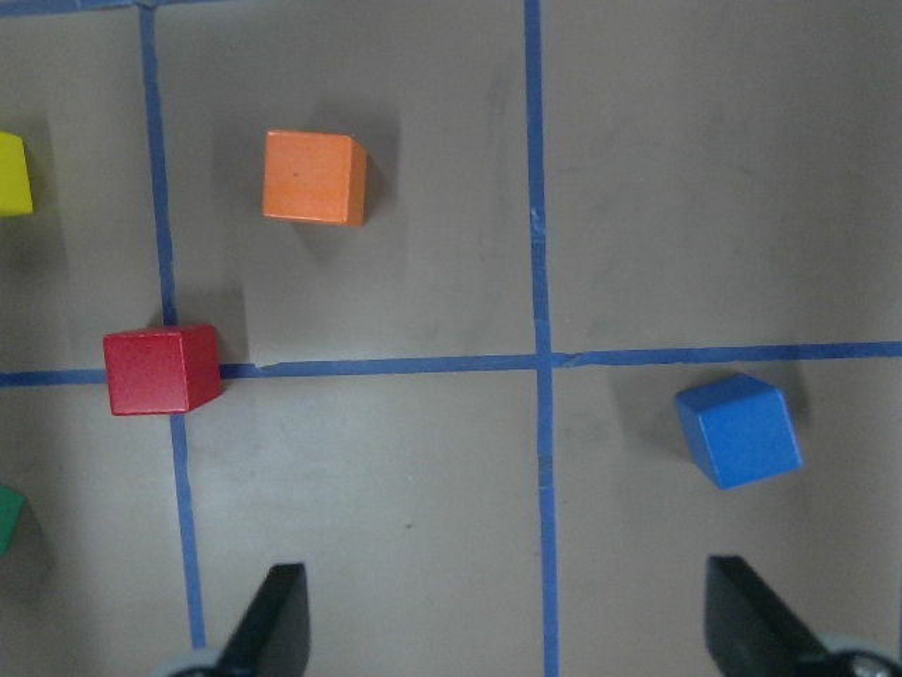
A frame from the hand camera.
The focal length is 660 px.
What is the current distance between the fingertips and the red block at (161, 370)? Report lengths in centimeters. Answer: 29.2
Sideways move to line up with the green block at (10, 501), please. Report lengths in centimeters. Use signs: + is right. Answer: -31.3
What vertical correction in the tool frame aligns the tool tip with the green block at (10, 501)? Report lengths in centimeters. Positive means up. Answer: -8.3
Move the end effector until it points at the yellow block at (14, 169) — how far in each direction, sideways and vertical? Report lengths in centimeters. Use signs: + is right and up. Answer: -29.0, 13.5
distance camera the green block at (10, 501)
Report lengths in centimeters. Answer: 44.1
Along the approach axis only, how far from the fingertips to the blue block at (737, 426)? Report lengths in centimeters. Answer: 21.4
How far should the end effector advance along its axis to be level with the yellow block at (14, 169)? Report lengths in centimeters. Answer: 26.7
